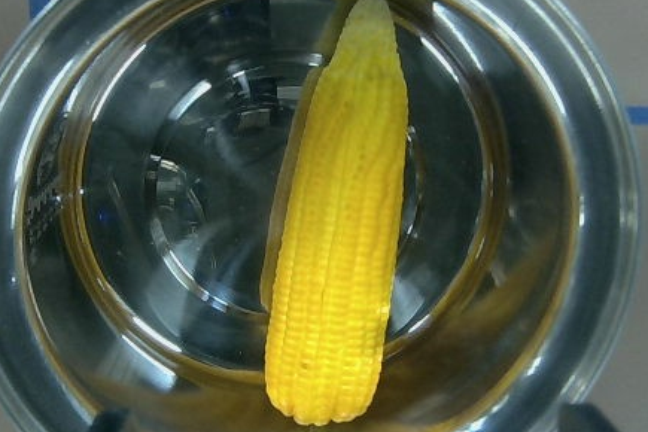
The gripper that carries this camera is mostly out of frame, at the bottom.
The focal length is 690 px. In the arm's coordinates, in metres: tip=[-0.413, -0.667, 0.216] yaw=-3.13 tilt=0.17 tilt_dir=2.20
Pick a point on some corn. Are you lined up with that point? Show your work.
Corn: pixel (334, 270)
Where the gripper would land: (284, 236)
Error right in the picture ~ 0.019 m
Error up in the picture ~ -0.011 m
Picture right, in the arm's axes = (cos(yaw), sin(yaw)) = (cos(-3.13), sin(-3.13)) = (-1.000, -0.012)
Picture up, in the arm's axes = (-sin(yaw), cos(yaw)) = (0.012, -1.000)
Move = error right * picture right + error up * picture up = 0.019 * (-1.000, -0.012) + (-0.011) * (0.012, -1.000) = (-0.019, 0.011) m
Target = tip + move = (-0.413, -0.667) + (-0.019, 0.011) = (-0.432, -0.656) m
Length of the move = sqrt((-0.019)**2 + 0.011**2) = 0.022 m
Lined up (within 0.02 m)? 0.022 >= 0.02, so no
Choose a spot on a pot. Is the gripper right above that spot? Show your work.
Pot: pixel (136, 113)
Where the gripper would land: (284, 236)
Error right in the picture ~ -0.061 m
Error up in the picture ~ 0.048 m
Picture right, in the arm's axes = (cos(yaw), sin(yaw)) = (cos(-3.13), sin(-3.13)) = (-1.000, -0.012)
Picture up, in the arm's axes = (-sin(yaw), cos(yaw)) = (0.012, -1.000)
Move = error right * picture right + error up * picture up = -0.061 * (-1.000, -0.012) + 0.048 * (0.012, -1.000) = (0.062, -0.047) m
Target = tip + move = (-0.413, -0.667) + (0.062, -0.047) = (-0.351, -0.714) m
Length of the move = sqrt(0.062**2 + (-0.047)**2) = 0.078 m
Lined up (within 0.02 m)? 0.078 >= 0.02, so no
